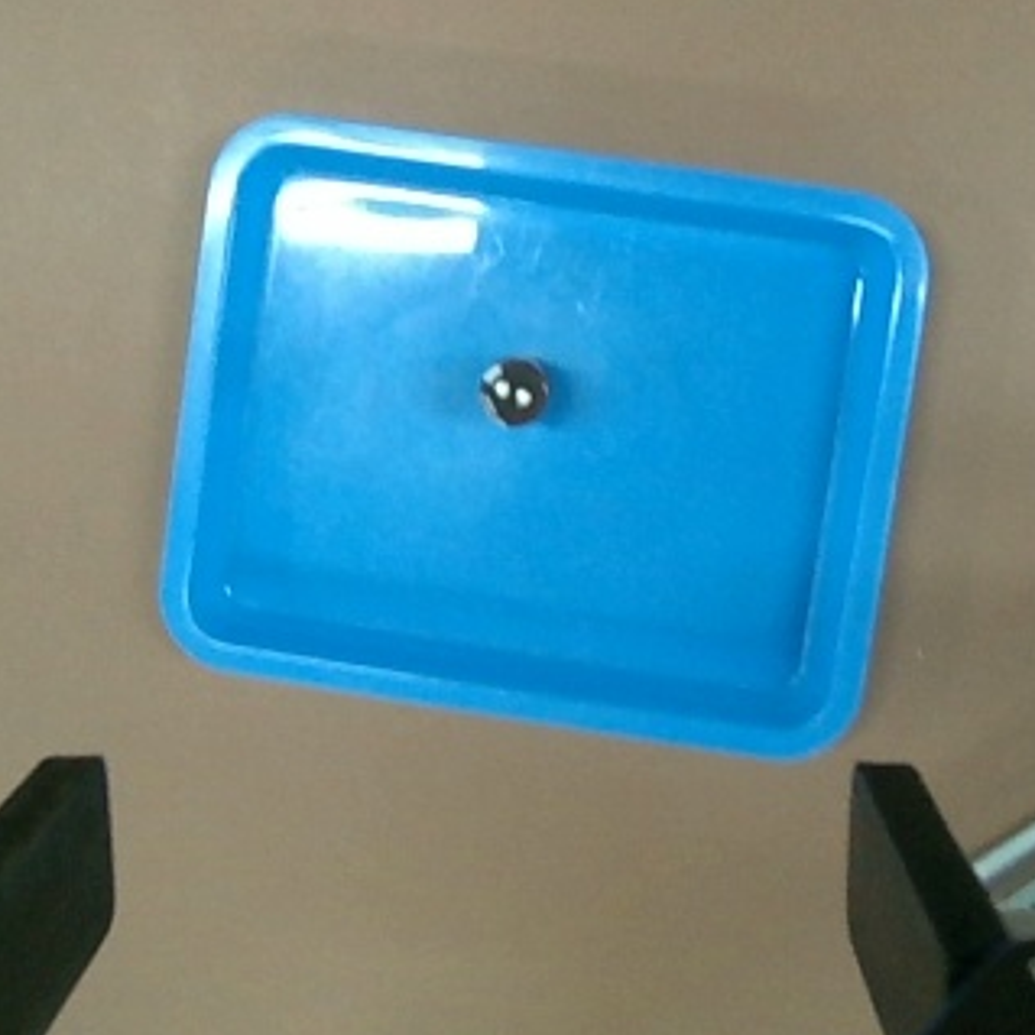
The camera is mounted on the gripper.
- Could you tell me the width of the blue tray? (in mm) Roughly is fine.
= 337
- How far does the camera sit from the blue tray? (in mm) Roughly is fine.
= 622
